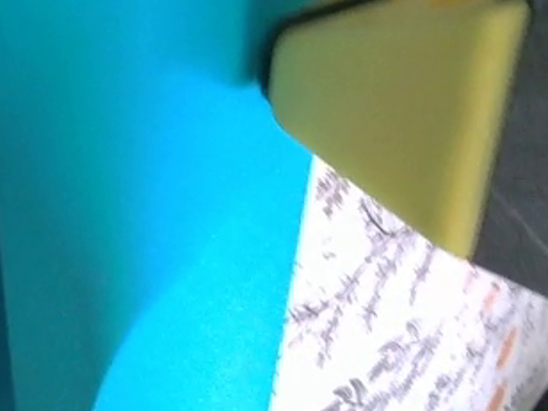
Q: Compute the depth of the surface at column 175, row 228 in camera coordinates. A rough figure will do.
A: 11 cm
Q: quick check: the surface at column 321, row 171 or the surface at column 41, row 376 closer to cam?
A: The surface at column 41, row 376
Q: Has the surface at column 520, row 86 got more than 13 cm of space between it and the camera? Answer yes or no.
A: No
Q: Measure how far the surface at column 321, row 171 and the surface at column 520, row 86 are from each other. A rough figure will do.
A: 7 cm
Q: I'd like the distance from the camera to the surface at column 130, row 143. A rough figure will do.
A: 10 cm
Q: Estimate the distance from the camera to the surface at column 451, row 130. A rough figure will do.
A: 9 cm
